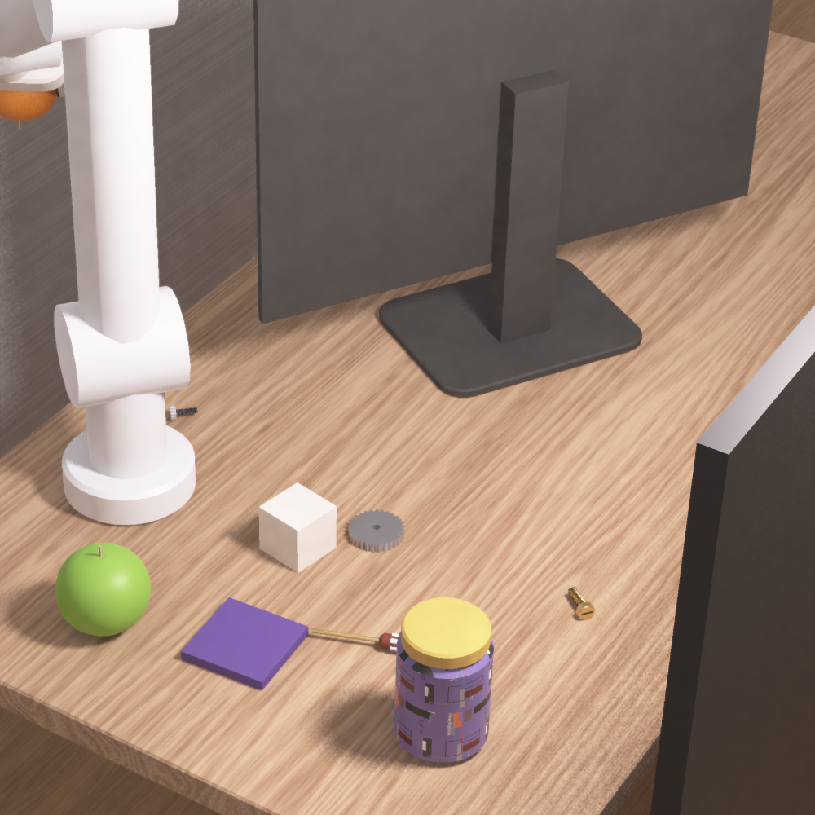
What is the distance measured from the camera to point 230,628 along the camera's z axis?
1863 mm

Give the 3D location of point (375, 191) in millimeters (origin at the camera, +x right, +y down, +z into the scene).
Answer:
(-29, -194, 2058)

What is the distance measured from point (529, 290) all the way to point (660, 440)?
0.655 feet

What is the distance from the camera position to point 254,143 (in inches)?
109.92

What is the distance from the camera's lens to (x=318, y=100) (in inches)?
77.72

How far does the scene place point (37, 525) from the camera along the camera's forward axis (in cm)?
197.8

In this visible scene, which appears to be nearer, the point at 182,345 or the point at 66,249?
the point at 182,345

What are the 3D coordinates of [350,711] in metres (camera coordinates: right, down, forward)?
(-0.045, 0.239, 1.803)

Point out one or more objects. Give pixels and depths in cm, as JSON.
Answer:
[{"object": "gear", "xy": [376, 530], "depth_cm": 196.9}, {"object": "bolt", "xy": [582, 605], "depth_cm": 188.9}]

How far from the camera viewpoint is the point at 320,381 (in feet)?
7.08

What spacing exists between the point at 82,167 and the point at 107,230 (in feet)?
0.19

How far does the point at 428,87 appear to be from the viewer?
2.02m

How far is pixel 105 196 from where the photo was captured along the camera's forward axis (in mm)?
1804

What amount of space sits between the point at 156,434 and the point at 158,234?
2.437 ft

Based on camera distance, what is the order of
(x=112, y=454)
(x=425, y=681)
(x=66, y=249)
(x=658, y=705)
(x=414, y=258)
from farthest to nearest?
(x=66, y=249) → (x=414, y=258) → (x=112, y=454) → (x=658, y=705) → (x=425, y=681)

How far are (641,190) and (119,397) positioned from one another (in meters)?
0.59

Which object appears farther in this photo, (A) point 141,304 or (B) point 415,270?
(B) point 415,270

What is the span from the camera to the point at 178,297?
108.57 inches
